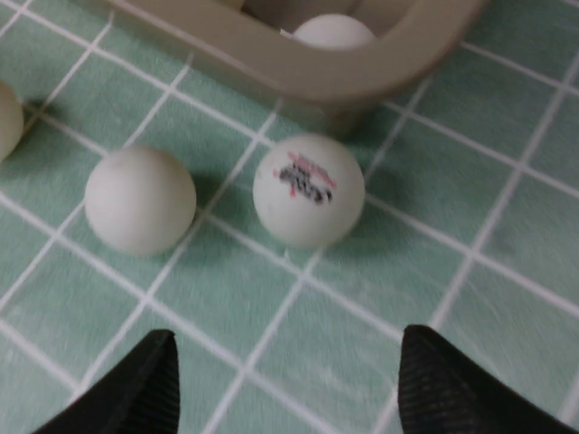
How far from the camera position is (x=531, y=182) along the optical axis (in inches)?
8.52

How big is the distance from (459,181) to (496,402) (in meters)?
0.15

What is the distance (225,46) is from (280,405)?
0.408 ft

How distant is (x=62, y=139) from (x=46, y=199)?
0.097 feet

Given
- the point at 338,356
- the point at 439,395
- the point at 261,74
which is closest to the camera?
the point at 439,395

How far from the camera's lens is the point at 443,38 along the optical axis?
0.490 ft

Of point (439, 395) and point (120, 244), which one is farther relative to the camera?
point (120, 244)

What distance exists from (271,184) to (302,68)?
2.12 inches

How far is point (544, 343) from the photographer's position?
0.638ft

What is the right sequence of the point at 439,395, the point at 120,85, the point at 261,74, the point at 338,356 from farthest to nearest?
the point at 120,85 > the point at 338,356 > the point at 261,74 > the point at 439,395

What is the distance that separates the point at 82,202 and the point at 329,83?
0.14 metres

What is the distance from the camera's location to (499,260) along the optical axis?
207 mm

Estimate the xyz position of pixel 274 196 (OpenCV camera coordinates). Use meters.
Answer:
(-0.005, -0.007, 0.191)

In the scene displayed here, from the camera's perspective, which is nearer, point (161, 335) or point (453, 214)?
point (161, 335)

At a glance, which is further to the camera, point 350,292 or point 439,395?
point 350,292

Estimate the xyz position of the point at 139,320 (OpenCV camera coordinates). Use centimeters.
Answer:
(-5.9, 4.1, 21.3)

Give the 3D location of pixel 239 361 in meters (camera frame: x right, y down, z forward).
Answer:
(-0.019, 0.054, 0.203)

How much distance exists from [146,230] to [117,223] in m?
0.01

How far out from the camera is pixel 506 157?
0.22 meters

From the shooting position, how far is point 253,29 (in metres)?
0.15

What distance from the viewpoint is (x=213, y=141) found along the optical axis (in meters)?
0.24

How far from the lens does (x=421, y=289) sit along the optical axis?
20.6cm

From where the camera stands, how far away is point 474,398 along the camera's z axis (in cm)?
8.6
